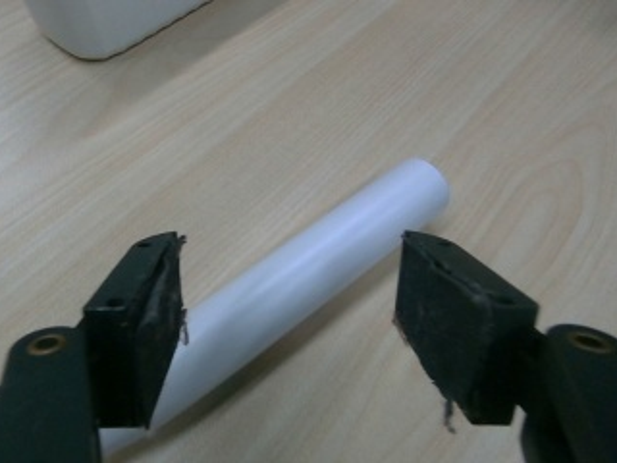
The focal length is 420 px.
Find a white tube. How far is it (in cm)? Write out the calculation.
Pixel: (284, 286)
Endpoints: (264, 256), (307, 313)
Apparent size = √((307 − 264)² + (313 − 256)²) = 71 px
Actual size ≈ 2.4 cm
Depth = focal length × actual size / apparent size = 420 × 2.4 / 71 = 14.2 cm
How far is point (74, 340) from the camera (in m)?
0.065
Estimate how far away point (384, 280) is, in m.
0.155
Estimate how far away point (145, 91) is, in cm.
21.7
